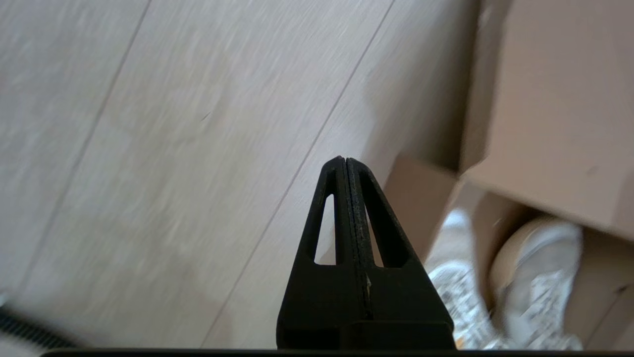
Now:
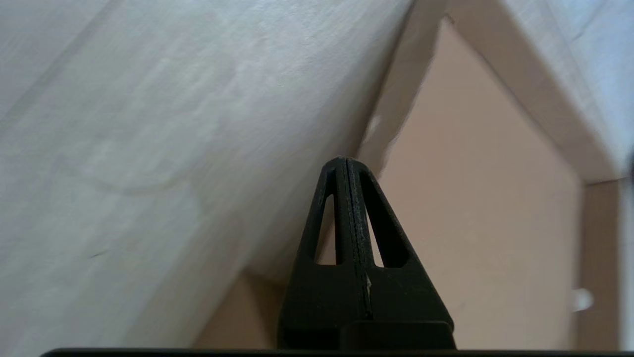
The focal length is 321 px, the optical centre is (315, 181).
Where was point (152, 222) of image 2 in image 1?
[232, 97]
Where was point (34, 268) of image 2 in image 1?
[165, 136]
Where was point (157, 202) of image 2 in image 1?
[232, 81]
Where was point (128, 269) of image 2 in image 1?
[222, 134]
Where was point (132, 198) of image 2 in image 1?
[215, 79]
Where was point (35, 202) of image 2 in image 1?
[158, 88]
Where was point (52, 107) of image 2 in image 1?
[155, 19]
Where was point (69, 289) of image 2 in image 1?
[187, 150]
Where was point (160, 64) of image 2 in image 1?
out of view
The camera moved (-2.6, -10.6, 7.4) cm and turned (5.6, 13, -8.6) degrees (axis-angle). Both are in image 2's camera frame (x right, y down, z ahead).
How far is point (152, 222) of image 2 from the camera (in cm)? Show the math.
In image 1: (232, 97)
Lens distortion: small
Without the rotation = (232, 97) rotated by (-5.6, -13, 8.6) degrees = (164, 106)
Shift in y = 106 - 222 = -116 px
Pixels from centre = 106 - 181 = -75 px
Depth = (focal length * move down - pixels from centre * move ahead) / shift = (321 * (-10.6) - (-75) * 7.4) / (-116) = (-3402.6 - (-555)) / (-116) = -2847.6 / (-116) = 24.5 cm
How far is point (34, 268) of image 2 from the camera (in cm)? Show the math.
In image 1: (165, 136)
Lens distortion: small
Without the rotation = (165, 136) rotated by (-5.6, -13, 8.6) degrees = (75, 133)
Shift in y = 133 - 268 = -135 px
Pixels from centre = 133 - 181 = -48 px
Depth = (focal length * move down - pixels from centre * move ahead) / shift = (321 * (-10.6) - (-48) * 7.4) / (-135) = (-3402.6 - (-355.2)) / (-135) = -3047.4 / (-135) = 22.6 cm
